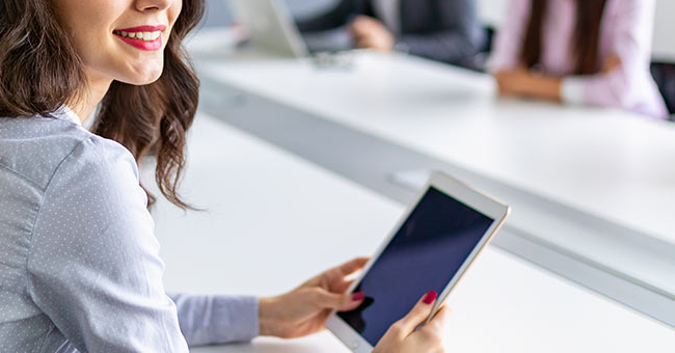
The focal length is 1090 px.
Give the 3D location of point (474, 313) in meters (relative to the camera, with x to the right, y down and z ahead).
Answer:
(0.21, 0.21, 1.72)

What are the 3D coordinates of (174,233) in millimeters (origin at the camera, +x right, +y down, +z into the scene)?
(-315, 110, 2093)

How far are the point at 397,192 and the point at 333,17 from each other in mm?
2620

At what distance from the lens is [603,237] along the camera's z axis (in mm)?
2053

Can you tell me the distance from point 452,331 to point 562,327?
0.54 ft

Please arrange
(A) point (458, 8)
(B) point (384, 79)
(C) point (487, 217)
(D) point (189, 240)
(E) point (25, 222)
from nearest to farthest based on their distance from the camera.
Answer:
(E) point (25, 222)
(C) point (487, 217)
(D) point (189, 240)
(B) point (384, 79)
(A) point (458, 8)

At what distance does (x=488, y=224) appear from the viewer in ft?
4.74

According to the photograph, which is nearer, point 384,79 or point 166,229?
point 166,229

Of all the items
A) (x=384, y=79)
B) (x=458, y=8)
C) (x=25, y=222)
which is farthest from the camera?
(x=458, y=8)

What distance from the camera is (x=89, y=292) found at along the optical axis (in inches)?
44.0

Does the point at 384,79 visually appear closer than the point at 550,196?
No

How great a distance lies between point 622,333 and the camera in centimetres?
165

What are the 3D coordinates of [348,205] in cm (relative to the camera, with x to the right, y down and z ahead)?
(2, 6, 224)

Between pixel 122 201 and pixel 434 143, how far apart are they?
1617mm

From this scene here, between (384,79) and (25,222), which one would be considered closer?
(25,222)

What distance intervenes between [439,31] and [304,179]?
7.50 feet

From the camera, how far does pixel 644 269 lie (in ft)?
6.20

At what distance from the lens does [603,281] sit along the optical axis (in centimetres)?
185

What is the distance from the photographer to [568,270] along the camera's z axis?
74.7 inches

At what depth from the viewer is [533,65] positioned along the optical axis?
3420 mm

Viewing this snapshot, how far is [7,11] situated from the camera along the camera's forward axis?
1.22 metres

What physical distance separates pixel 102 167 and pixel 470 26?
3479 mm

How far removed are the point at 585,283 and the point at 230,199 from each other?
0.79 meters
